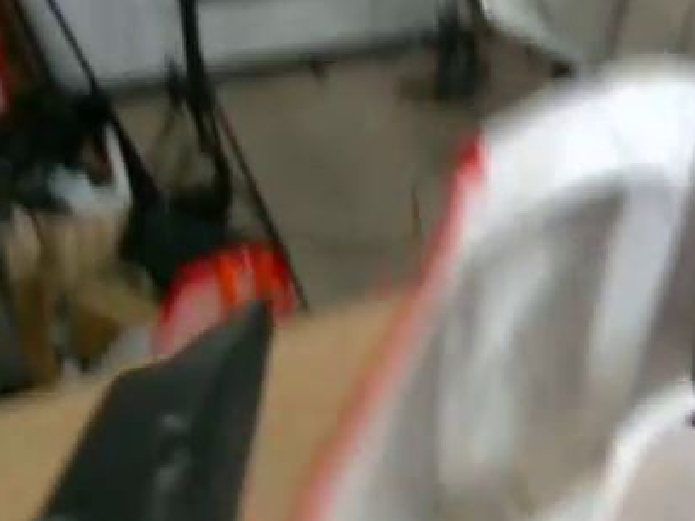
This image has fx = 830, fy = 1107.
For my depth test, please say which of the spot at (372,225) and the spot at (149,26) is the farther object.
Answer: the spot at (149,26)
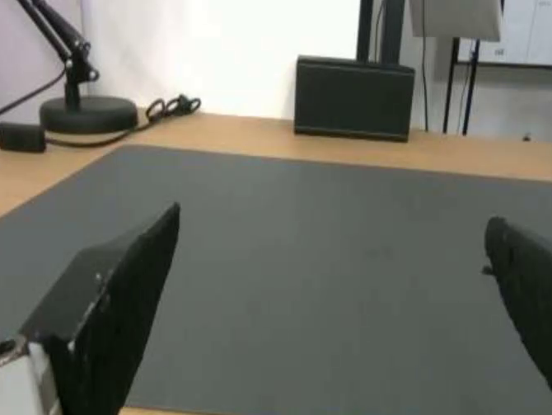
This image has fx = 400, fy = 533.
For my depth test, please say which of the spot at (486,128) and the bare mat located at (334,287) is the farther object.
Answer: the spot at (486,128)
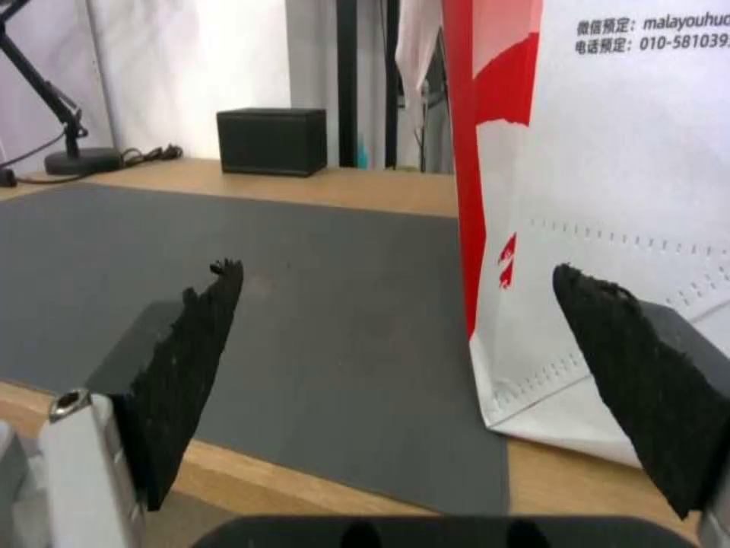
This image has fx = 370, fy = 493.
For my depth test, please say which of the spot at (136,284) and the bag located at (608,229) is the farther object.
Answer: the spot at (136,284)
